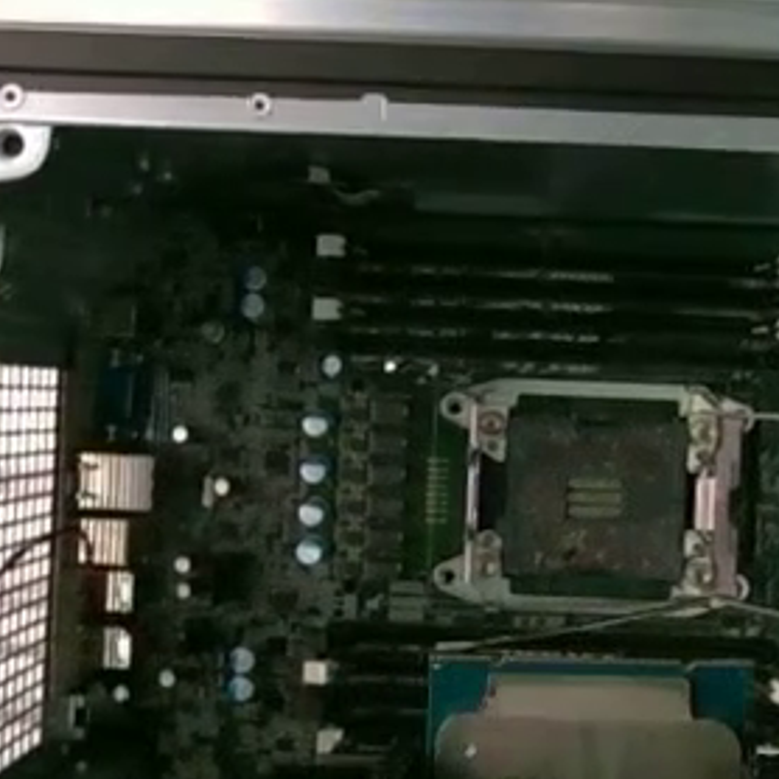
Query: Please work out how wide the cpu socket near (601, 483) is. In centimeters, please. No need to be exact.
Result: ~9 cm
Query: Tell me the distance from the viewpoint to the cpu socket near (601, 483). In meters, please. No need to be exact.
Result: ~0.37 m
